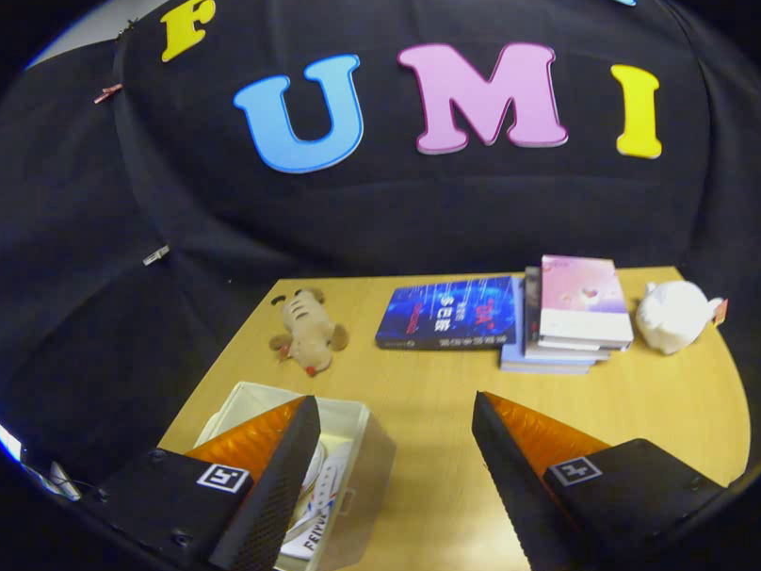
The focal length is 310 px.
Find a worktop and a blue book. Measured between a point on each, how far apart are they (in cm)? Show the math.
Worktop: at (445, 400), depth ≈ 46.6 cm
Blue book: at (447, 313), depth ≈ 58.0 cm
Gap across the image ≈ 15.5 cm
Depth gap = 58.0 - 46.6 = 11.4 cm
Total distance = √(gap across the image² + depth gap²) = √(15.5² + 11.4²) = 19.2 cm
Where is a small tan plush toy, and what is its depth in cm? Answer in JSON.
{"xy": [307, 333], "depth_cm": 60.2}
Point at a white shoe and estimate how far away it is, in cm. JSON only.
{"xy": [319, 504], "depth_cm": 32.1}
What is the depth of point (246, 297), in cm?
104.2
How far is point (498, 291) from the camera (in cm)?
58.7
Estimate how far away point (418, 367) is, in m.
0.541
